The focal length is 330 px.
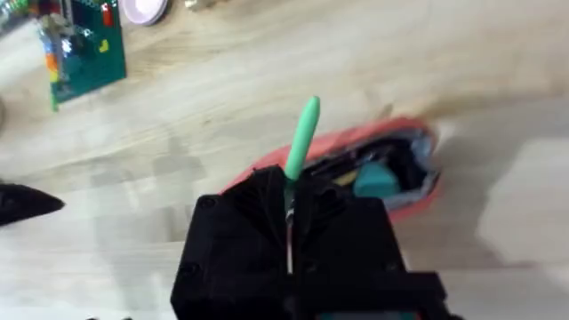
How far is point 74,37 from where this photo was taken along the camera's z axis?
0.49 m

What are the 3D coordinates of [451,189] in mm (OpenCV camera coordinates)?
(149, 32, 298)

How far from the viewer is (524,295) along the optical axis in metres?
0.27

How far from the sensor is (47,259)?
543 mm

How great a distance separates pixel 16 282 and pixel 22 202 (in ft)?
1.57

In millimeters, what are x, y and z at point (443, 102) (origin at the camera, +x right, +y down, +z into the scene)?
(143, -49, 301)

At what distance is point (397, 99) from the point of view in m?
0.32

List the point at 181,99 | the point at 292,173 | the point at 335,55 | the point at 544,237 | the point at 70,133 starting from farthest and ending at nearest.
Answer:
the point at 70,133, the point at 181,99, the point at 335,55, the point at 544,237, the point at 292,173

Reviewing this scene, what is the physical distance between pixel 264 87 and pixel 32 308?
560 millimetres

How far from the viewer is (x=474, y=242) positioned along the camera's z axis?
290mm

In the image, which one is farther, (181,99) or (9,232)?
(9,232)

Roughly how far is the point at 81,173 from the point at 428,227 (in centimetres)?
50.7

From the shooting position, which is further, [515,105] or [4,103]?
[4,103]

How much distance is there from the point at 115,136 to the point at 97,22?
0.580ft

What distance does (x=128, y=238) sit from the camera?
467 millimetres

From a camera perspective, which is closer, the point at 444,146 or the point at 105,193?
the point at 444,146

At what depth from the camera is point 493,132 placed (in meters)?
0.28

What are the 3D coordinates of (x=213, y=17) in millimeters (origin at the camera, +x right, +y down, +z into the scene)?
(-94, -175, 411)

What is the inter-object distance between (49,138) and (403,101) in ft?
1.86

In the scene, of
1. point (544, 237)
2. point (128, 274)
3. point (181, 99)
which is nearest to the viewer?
point (544, 237)

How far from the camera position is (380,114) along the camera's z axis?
32.5cm

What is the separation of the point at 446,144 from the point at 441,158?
0.55 inches

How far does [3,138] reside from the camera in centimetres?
60.8
